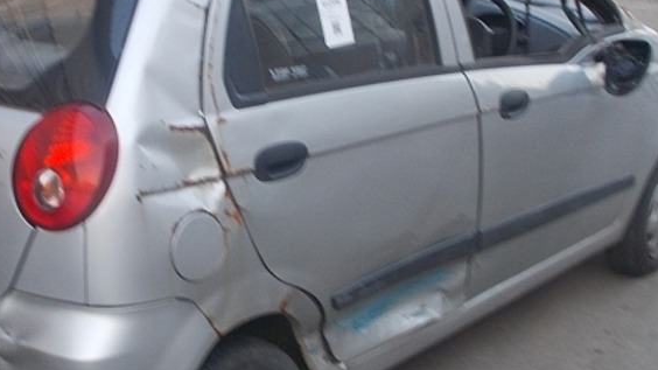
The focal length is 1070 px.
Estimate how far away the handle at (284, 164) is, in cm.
228.1
